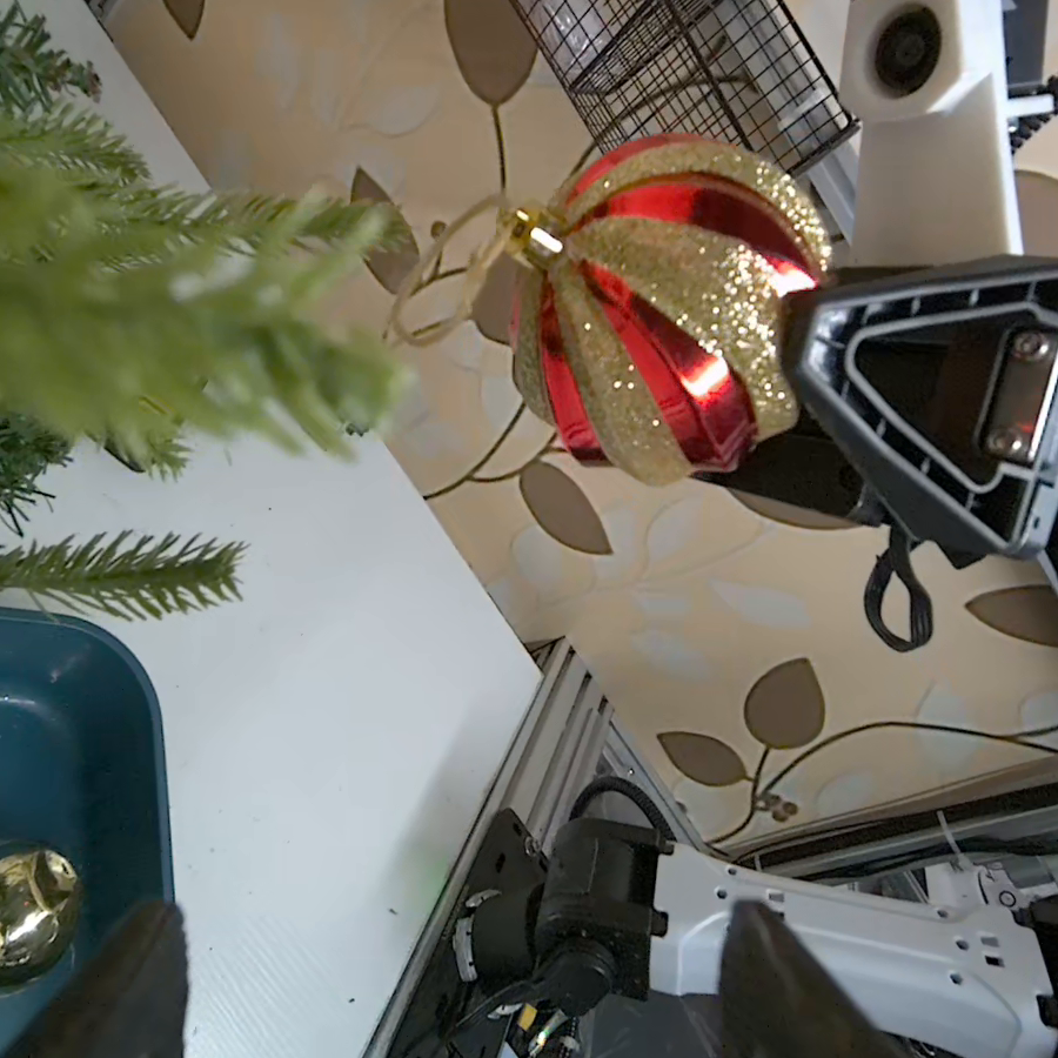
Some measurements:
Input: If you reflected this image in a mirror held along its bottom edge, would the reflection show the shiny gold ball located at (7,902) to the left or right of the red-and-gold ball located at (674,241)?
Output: left
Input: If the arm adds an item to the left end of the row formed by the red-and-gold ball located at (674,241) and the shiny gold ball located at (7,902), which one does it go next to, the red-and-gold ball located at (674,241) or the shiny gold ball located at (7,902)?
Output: the shiny gold ball
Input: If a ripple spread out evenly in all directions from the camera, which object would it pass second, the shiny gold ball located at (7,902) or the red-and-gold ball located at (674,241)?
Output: the shiny gold ball
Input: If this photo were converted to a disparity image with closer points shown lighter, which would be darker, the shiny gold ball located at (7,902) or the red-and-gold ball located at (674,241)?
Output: the shiny gold ball
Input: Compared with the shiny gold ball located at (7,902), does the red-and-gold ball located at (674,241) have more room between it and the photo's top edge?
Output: no
